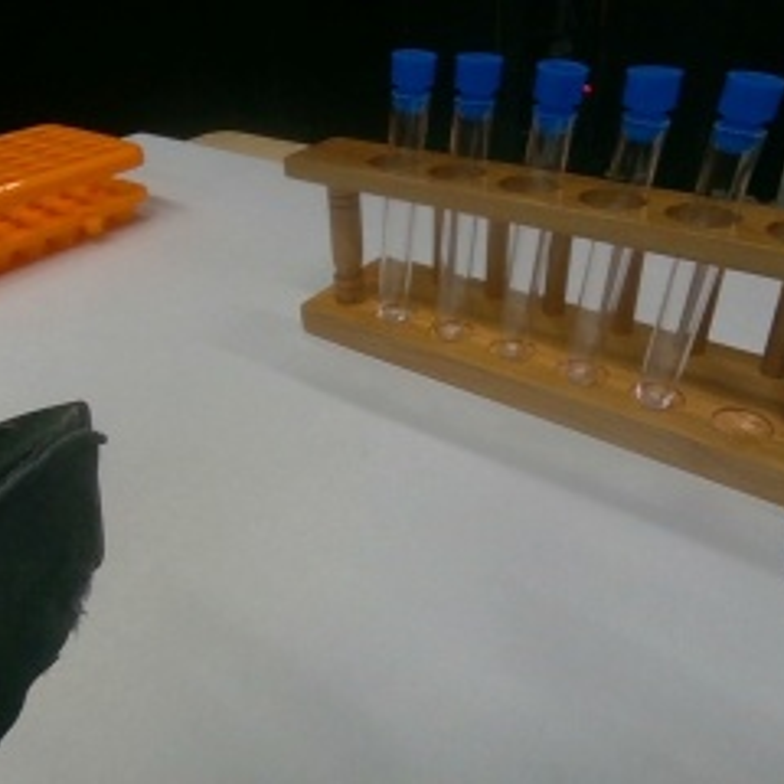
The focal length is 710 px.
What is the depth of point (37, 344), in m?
0.352
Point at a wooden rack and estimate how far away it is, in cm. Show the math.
Pixel: (736, 436)
Edge pixels: (606, 439), (646, 190)
Apparent size = √((646 − 606)² + (439 − 190)²) = 252 px
Actual size ≈ 8.9 cm
Distance from the camera = focal length × actual size ÷ apparent size = 710 × 8.9 ÷ 252 = 25.1 cm
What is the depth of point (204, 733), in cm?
18.1
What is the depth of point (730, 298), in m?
0.350
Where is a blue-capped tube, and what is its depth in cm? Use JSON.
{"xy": [756, 89], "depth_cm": 19.8}
